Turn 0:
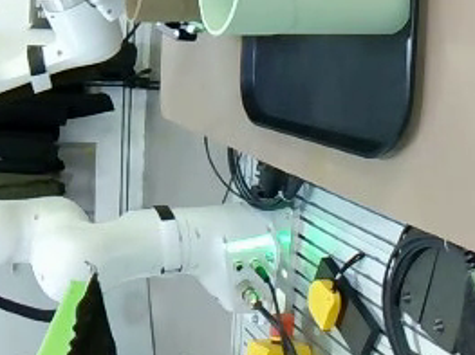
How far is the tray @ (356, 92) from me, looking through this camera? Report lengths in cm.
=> Approximately 58.8 centimetres.
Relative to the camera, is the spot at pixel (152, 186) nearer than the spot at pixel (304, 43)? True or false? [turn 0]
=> False.
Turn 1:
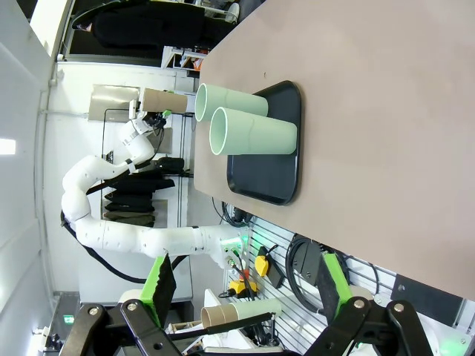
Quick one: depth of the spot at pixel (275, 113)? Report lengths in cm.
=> Approximately 59.0 centimetres.
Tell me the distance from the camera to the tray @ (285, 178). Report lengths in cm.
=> Approximately 55.7 centimetres.
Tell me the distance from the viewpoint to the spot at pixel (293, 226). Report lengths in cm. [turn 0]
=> Approximately 101.9 centimetres.
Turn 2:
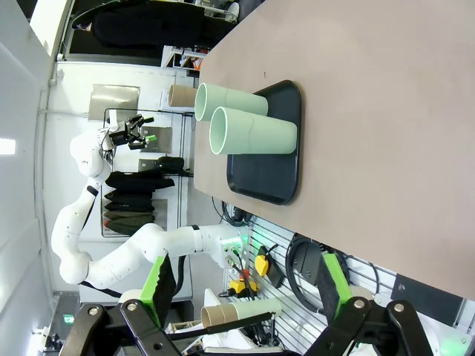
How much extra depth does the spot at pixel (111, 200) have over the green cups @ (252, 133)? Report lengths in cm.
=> Approximately 332.7 centimetres.
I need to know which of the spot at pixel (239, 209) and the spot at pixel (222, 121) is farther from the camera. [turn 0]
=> The spot at pixel (239, 209).
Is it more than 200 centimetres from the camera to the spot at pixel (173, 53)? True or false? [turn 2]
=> True.
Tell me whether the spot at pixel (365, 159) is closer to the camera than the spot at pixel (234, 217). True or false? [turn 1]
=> True.
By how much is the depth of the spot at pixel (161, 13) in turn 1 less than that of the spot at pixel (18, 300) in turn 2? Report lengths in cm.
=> 31.0 centimetres.
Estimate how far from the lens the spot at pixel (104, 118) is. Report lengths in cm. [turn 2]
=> Approximately 374.8 centimetres.
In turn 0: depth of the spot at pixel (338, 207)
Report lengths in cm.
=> Approximately 89.9 centimetres.
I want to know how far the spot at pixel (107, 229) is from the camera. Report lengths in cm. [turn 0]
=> Approximately 98.1 centimetres.
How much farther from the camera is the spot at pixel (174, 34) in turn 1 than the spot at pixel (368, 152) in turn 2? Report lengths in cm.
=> 172.8 centimetres.
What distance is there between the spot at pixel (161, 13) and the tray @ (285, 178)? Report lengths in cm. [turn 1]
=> Approximately 213.1 centimetres.
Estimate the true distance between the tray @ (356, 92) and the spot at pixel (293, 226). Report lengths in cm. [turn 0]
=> Approximately 45.9 centimetres.
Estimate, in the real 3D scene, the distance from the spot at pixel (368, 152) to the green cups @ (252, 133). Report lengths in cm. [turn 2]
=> Approximately 20.0 centimetres.
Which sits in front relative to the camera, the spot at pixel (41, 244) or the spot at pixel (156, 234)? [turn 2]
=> The spot at pixel (156, 234).
